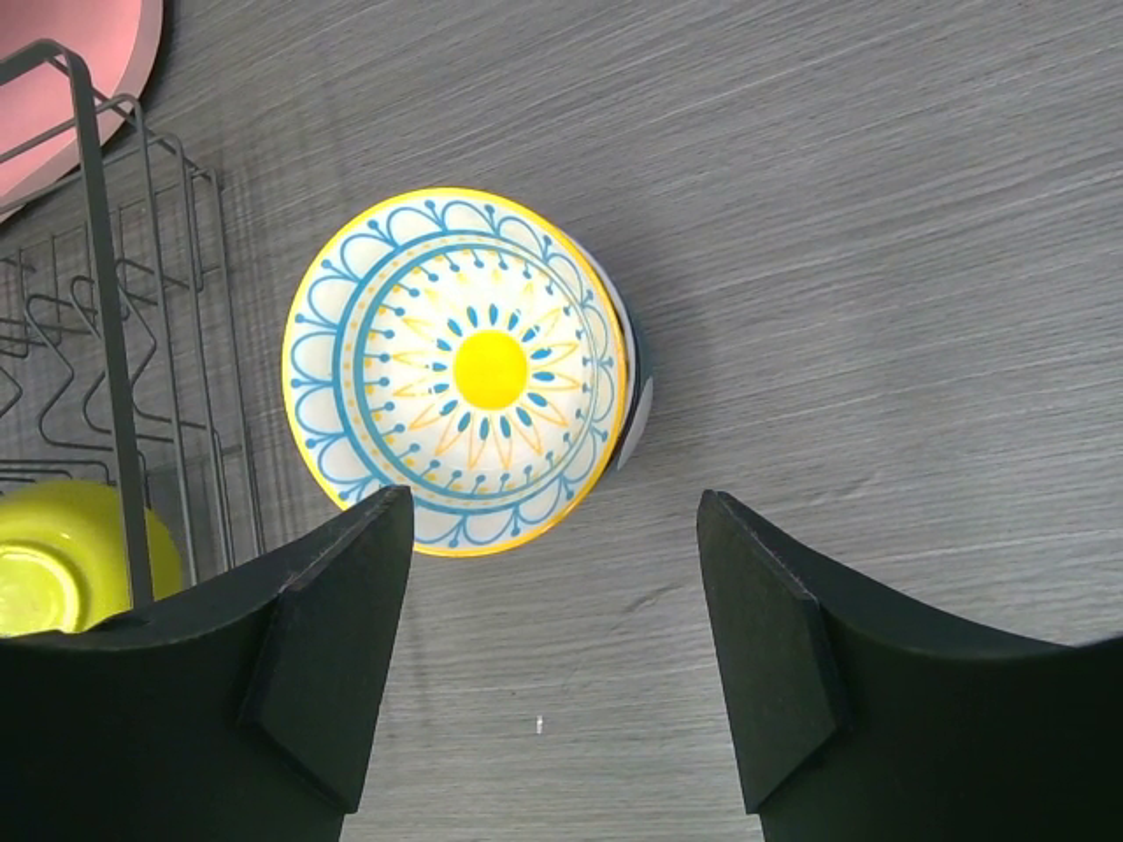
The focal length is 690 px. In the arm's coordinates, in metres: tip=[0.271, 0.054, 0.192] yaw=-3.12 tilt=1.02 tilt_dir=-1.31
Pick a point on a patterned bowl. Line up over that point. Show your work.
Patterned bowl: pixel (453, 363)
Spot straight below the gripper: (696, 497)
Offset right in the image ~ -0.081 m
Offset up in the image ~ 0.053 m
Image right, in the arm's axes = (cos(yaw), sin(yaw)) = (cos(-3.12), sin(-3.12)) = (-1.000, -0.022)
Image up, in the arm's axes = (-sin(yaw), cos(yaw)) = (0.022, -1.000)
Move = offset right * image right + offset up * image up = -0.081 * (-1.000, -0.022) + 0.053 * (0.022, -1.000) = (0.082, -0.051) m
Goal = tip + move = (0.271, 0.054) + (0.082, -0.051) = (0.353, 0.003) m
Distance to move = sqrt(0.082**2 + (-0.051)**2) = 0.097 m
Lined up already (within 0.02 m)? 0.097 >= 0.02, so no
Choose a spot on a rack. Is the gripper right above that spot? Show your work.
Rack: pixel (143, 297)
Spot straight below the gripper: (696, 497)
Offset right in the image ~ -0.347 m
Offset up in the image ~ 0.124 m
Image right, in the arm's axes = (cos(yaw), sin(yaw)) = (cos(-3.12), sin(-3.12)) = (-1.000, -0.022)
Image up, in the arm's axes = (-sin(yaw), cos(yaw)) = (0.022, -1.000)
Move = offset right * image right + offset up * image up = -0.347 * (-1.000, -0.022) + 0.124 * (0.022, -1.000) = (0.350, -0.116) m
Goal = tip + move = (0.271, 0.054) + (0.350, -0.116) = (0.621, -0.062) m
Distance to move = sqrt(0.350**2 + (-0.116)**2) = 0.369 m
Lined up (within 0.02 m)? 0.369 >= 0.02, so no
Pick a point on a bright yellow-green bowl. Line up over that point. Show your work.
Bright yellow-green bowl: pixel (64, 569)
Spot straight below the gripper: (696, 497)
Offset right in the image ~ -0.275 m
Offset up in the image ~ -0.036 m
Image right, in the arm's axes = (cos(yaw), sin(yaw)) = (cos(-3.12), sin(-3.12)) = (-1.000, -0.022)
Image up, in the arm's axes = (-sin(yaw), cos(yaw)) = (0.022, -1.000)
Move = offset right * image right + offset up * image up = -0.275 * (-1.000, -0.022) + (-0.036) * (0.022, -1.000) = (0.274, 0.042) m
Goal = tip + move = (0.271, 0.054) + (0.274, 0.042) = (0.545, 0.096) m
Distance to move = sqrt(0.274**2 + 0.042**2) = 0.277 m
Lined up already (within 0.02 m)? 0.277 >= 0.02, so no
